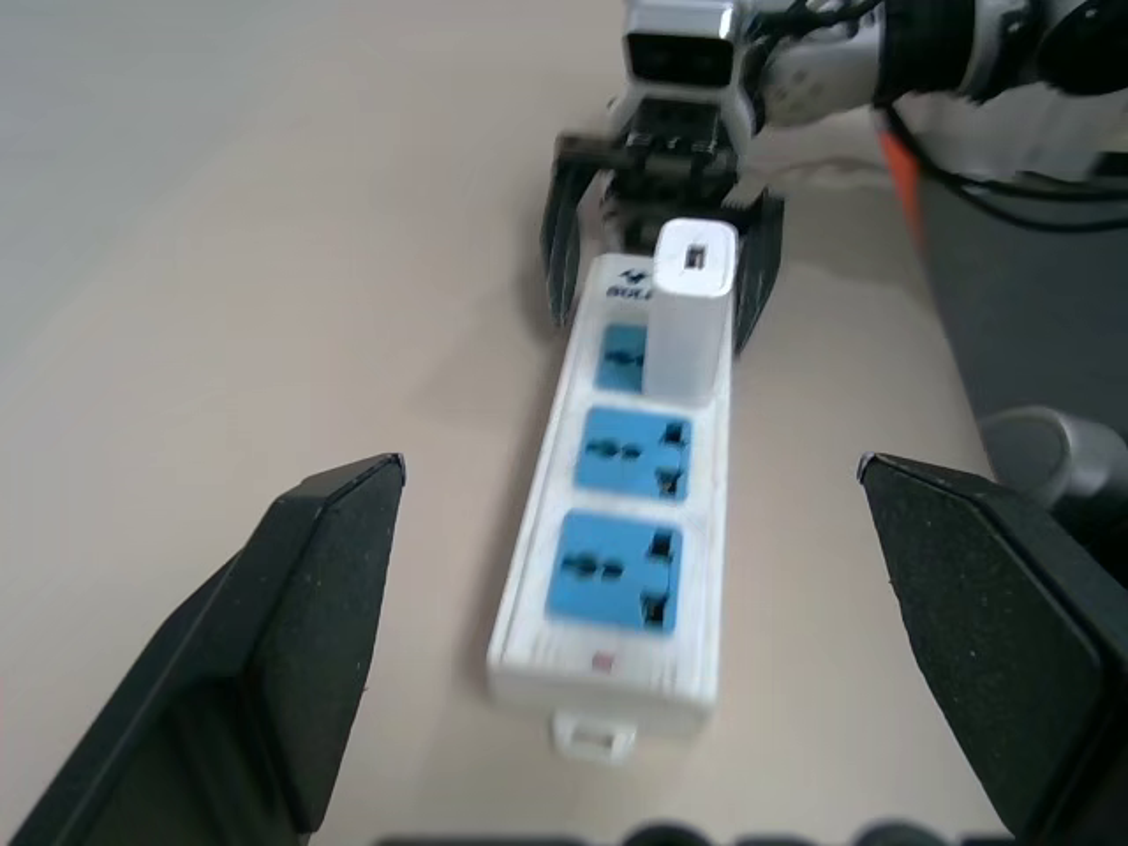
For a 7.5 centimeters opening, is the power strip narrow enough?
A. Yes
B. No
A

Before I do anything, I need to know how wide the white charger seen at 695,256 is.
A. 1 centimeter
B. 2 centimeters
B

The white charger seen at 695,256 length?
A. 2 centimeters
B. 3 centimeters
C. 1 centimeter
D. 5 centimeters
D

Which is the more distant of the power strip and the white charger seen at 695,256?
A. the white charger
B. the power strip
A

